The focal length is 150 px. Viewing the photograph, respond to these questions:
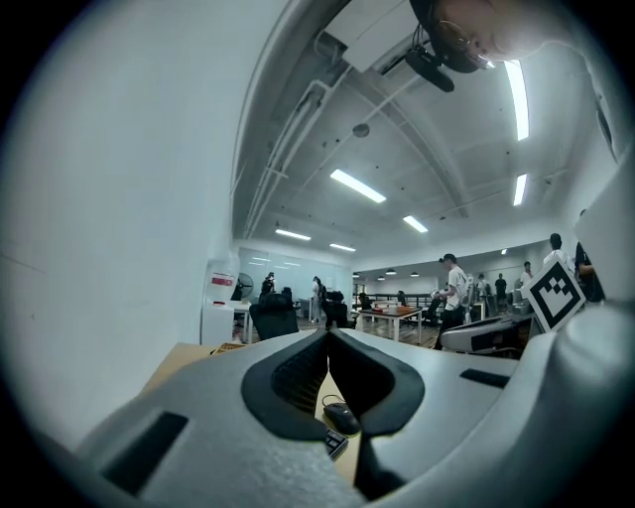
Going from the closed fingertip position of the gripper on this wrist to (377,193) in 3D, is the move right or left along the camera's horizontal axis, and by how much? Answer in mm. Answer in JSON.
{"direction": "right", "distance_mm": 991}

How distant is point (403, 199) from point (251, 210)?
13.070ft

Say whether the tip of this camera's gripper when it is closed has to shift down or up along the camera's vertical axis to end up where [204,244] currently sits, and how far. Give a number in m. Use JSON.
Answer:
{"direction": "up", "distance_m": 0.137}

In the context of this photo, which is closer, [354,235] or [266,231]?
[266,231]

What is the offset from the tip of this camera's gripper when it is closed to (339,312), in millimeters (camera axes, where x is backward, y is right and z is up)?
(-2375, 298, -924)

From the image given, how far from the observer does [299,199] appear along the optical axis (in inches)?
165.12

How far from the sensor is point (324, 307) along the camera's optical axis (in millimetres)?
2607

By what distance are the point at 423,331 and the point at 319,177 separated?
4889mm

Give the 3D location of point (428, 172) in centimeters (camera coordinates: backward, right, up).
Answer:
(-265.2, 232.1, 182.5)

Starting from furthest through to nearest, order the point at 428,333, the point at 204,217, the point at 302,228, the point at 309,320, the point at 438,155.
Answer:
the point at 302,228
the point at 309,320
the point at 428,333
the point at 438,155
the point at 204,217

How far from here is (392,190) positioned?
346.9 centimetres

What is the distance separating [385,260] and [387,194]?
273.3 centimetres

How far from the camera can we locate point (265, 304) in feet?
4.334

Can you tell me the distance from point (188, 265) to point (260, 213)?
2.908 metres

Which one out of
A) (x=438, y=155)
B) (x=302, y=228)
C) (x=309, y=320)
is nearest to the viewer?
(x=438, y=155)

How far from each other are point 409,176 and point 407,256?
3226 mm

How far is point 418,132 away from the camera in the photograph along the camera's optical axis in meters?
1.598

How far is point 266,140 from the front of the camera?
222.8cm

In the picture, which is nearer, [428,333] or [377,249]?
[428,333]

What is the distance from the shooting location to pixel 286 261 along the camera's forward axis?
5383mm

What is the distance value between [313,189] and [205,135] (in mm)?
3479

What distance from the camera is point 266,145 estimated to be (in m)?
2.333

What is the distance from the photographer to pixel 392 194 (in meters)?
3.681

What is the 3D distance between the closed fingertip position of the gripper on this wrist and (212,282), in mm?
1483

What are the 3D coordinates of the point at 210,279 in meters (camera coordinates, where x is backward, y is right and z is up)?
(-1.183, -1.011, -0.219)

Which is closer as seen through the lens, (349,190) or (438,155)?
(438,155)

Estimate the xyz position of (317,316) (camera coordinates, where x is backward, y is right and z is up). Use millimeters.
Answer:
(-4640, -128, -1956)
